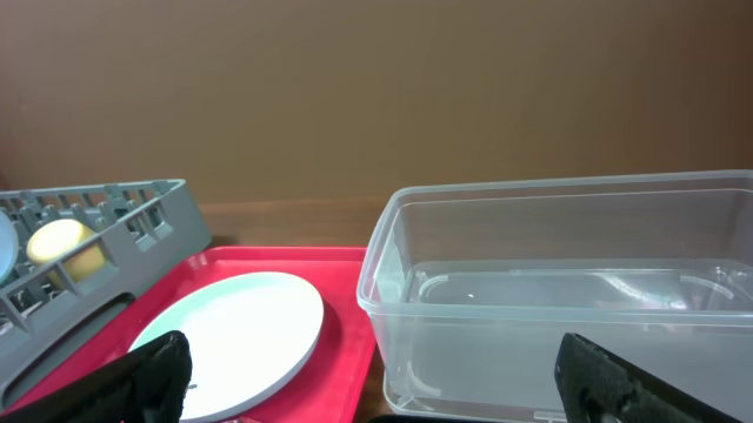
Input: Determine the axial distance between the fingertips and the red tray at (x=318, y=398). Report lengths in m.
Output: About 0.136 metres, forward only.
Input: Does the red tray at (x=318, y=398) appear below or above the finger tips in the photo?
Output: The red tray at (x=318, y=398) appears below the finger tips in the photo.
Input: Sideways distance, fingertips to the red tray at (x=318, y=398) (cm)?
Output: 4.3 centimetres to the left to line up with the red tray at (x=318, y=398).
